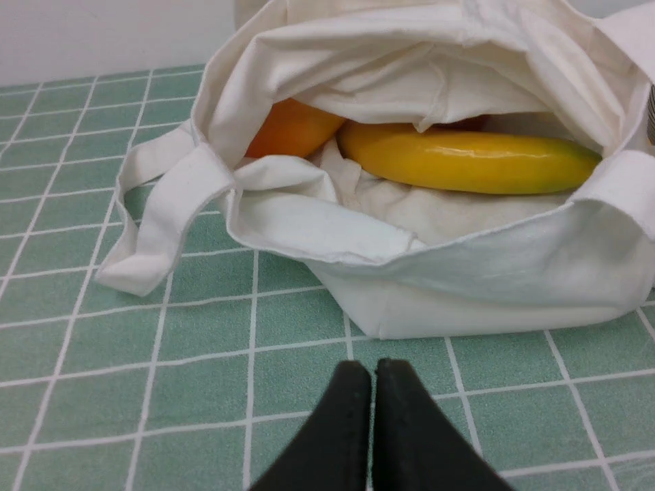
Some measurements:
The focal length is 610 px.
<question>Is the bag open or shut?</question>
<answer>The bag is open.</answer>
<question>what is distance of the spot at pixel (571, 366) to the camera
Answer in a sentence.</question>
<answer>The camera sees the spot at pixel (571, 366) at a depth of 279 millimetres.</answer>
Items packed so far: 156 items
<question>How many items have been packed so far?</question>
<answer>So far, 156 items have been packed.</answer>
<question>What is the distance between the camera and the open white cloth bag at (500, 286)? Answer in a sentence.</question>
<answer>In camera coordinates, the open white cloth bag at (500, 286) has a depth of 245 millimetres.</answer>
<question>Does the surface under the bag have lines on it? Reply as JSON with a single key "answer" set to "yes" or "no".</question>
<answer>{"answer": "yes"}</answer>
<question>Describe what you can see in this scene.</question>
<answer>A white cloth bag lies on a green surface marked with a grid of pale lines. Inside it are a long yellow item that looks like a banana and a rounded orange item. The dark tips of a gripper show at the bottom of the view.</answer>
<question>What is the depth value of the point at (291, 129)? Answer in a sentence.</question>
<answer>Along the camera's viewing axis, the point at (291, 129) is 338 millimetres out.</answer>
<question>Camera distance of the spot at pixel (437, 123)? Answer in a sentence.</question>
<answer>Relative to the camera, the spot at pixel (437, 123) sits at a depth of 335 millimetres.</answer>
